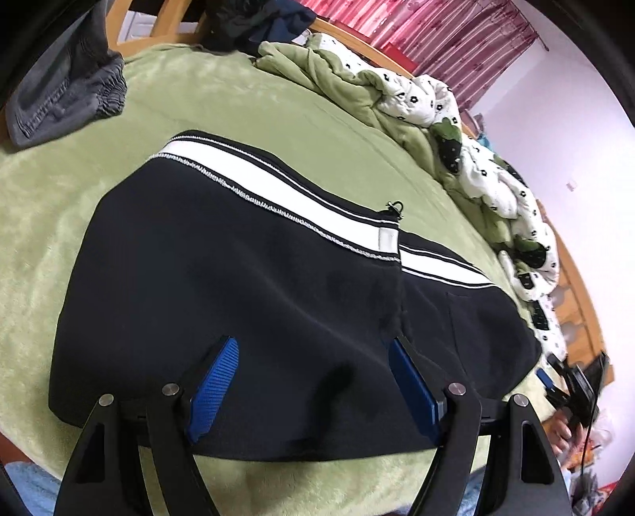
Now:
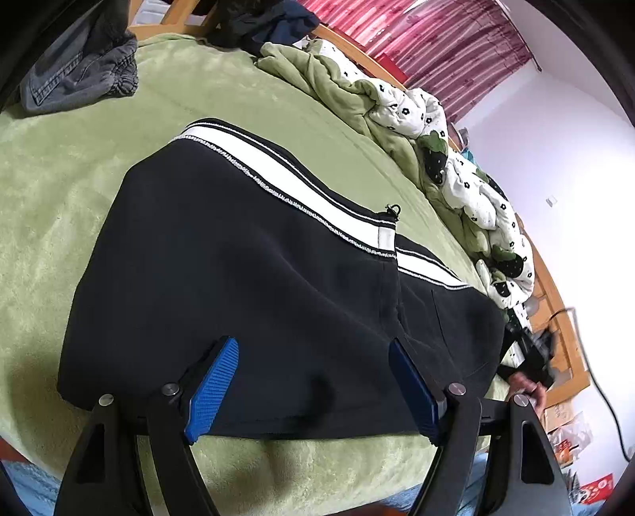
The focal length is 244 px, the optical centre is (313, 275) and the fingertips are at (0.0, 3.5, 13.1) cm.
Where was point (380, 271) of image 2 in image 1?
[380, 276]
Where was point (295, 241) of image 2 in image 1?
[281, 251]
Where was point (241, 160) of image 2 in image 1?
[218, 171]
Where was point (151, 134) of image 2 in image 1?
[136, 153]
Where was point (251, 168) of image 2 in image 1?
[229, 179]
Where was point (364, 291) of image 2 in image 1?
[360, 301]
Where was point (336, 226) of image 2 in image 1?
[329, 230]
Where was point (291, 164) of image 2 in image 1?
[276, 169]
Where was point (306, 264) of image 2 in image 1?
[294, 276]
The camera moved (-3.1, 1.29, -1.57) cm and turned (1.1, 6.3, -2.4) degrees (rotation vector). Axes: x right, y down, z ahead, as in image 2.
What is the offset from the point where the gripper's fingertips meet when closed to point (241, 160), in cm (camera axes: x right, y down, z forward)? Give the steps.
In image 1: (218, 171)
Lens distortion: large, but it has little effect on this depth
With the camera's turn undone = (218, 171) rotated by (-1.1, -6.3, 2.4) degrees = (191, 167)
Disparity in x = 191 - 241 = -50 px
Pixels from centre = 191 - 313 = -122 px
Depth = (focal length * move right - pixels from centre * move ahead) / disparity = (244 * (-3.1) - (-122) * (-1.57)) / (-50) = (-756.4 - 191.54) / (-50) = -947.94 / (-50) = 19.0 cm
Right of the camera: about -6.3 cm
Down from the camera: about -10.0 cm
Offset = (right, down, depth) - fingertips = (-6.3, -10.0, 19.0) - (0.0, 3.5, 13.1) = (-6.3, -13.5, 5.9) cm
Would closing now pinch that exact spot? no
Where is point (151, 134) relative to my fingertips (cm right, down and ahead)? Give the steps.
In image 1: (136, 153)
Lens distortion: too large to triangulate
Depth by eye: about 18.0 cm
Right of the camera: about -17.0 cm
Down from the camera: about -14.6 cm
Offset = (right, down, depth) - fingertips = (-17.0, -14.6, 18.0) - (0.0, 3.5, 13.1) = (-17.0, -18.1, 4.9) cm
Would closing now pinch that exact spot? no
